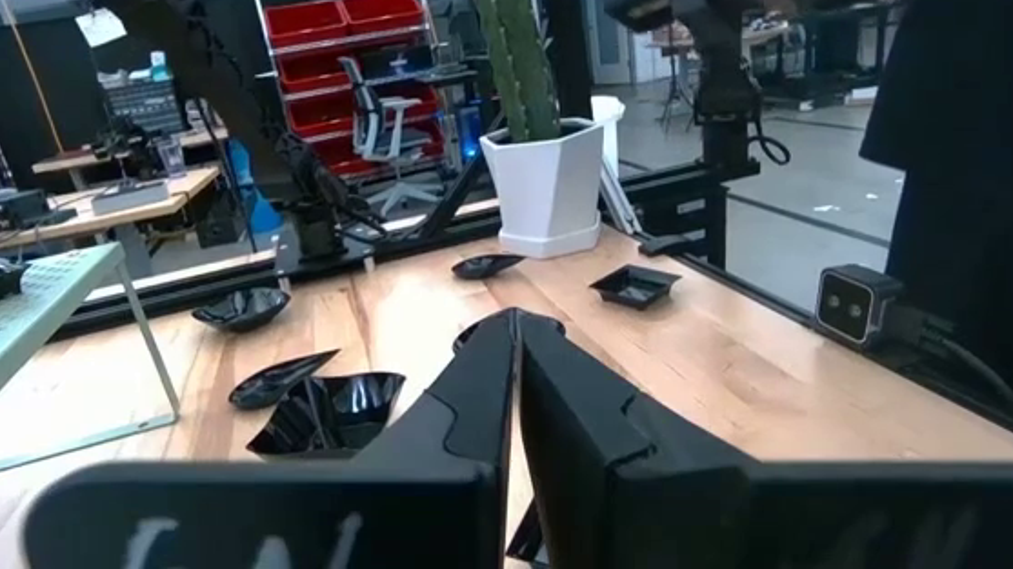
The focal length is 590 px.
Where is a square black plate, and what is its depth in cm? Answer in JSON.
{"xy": [633, 286], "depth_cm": 56.7}
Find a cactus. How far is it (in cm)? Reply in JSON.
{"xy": [521, 66], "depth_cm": 65.9}
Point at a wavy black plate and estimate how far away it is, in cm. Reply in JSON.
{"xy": [331, 415], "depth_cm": 39.0}
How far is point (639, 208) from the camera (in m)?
0.870
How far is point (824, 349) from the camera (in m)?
0.431
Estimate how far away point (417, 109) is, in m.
3.634
